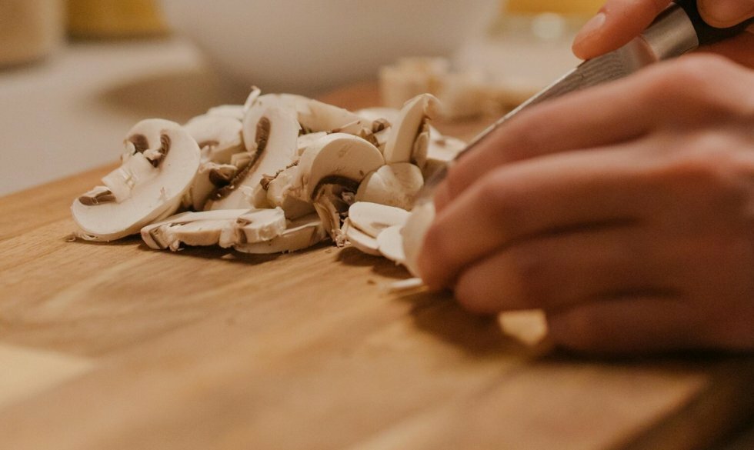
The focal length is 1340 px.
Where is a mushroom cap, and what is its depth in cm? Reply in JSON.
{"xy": [143, 183], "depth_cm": 41.3}
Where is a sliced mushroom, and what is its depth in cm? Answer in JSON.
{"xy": [215, 228], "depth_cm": 38.9}
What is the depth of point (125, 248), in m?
0.401
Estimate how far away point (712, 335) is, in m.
0.314
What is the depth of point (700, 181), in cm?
30.7
